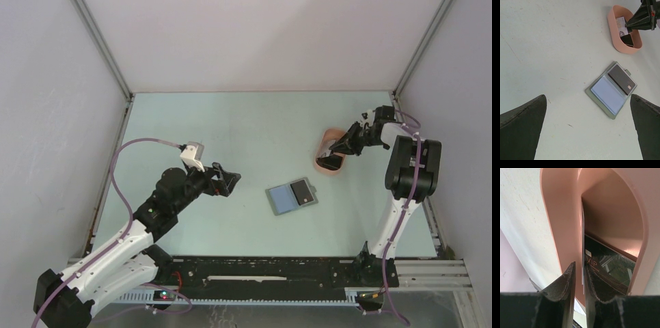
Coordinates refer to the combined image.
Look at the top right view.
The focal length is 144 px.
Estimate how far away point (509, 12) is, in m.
0.370
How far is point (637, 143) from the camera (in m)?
0.379
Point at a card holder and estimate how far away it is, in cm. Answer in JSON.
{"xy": [591, 91], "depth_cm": 37.3}
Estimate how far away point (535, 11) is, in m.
0.407
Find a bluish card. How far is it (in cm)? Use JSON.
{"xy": [609, 94], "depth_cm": 39.2}
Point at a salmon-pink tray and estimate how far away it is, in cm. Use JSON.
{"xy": [614, 33], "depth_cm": 48.2}
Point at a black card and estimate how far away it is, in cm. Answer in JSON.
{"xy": [621, 79], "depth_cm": 42.7}
